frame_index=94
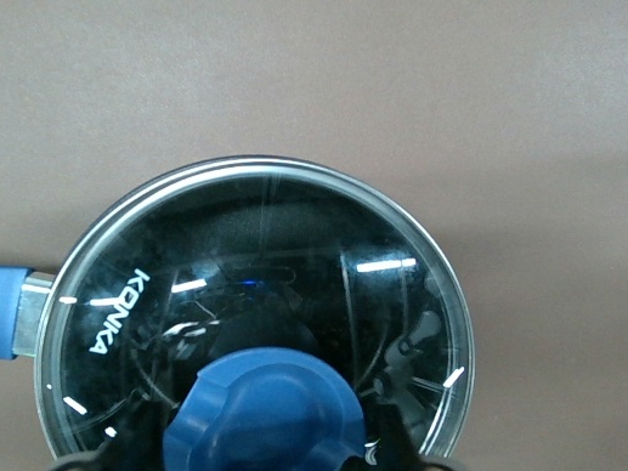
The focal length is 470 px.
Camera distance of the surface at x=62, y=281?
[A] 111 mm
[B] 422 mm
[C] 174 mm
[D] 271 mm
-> C
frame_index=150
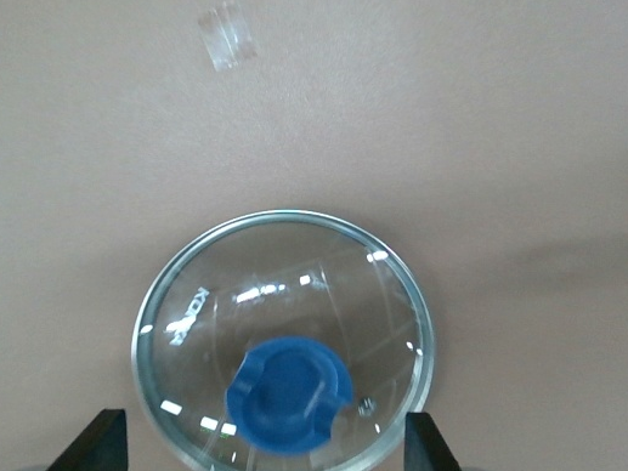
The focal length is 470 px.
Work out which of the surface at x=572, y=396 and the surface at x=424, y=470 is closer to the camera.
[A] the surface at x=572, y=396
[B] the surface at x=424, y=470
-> B
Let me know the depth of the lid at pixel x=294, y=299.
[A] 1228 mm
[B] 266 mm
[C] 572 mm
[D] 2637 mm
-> B
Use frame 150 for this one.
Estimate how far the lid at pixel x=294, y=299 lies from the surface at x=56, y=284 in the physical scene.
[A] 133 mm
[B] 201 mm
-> A
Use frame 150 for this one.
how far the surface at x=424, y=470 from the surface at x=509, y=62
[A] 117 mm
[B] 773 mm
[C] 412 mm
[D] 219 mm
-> D
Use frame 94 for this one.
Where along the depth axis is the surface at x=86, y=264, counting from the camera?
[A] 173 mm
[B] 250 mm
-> A
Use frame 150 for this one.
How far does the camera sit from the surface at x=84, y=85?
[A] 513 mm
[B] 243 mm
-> B
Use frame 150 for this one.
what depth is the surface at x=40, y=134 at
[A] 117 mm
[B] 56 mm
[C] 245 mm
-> C
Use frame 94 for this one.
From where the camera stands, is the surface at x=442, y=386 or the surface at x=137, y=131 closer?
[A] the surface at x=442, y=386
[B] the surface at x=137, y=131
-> A
